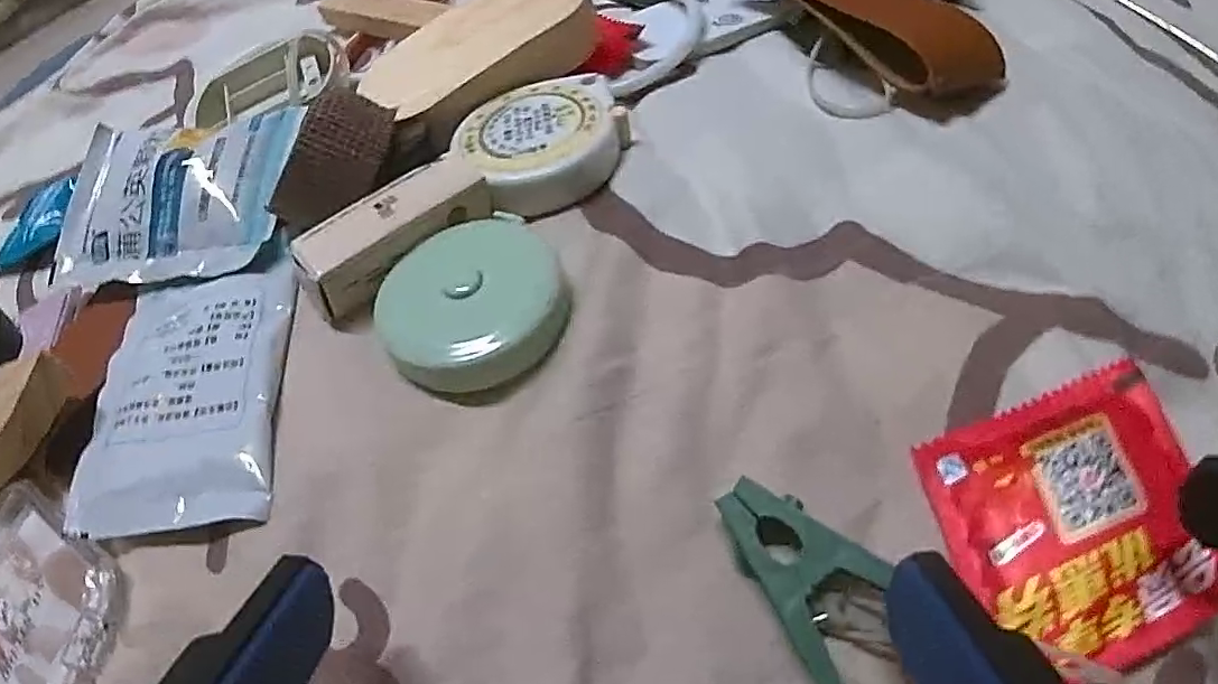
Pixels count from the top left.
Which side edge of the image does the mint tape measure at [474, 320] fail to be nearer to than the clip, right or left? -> right
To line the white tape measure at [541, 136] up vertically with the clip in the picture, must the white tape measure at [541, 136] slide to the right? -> yes
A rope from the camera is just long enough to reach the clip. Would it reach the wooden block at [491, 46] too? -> no
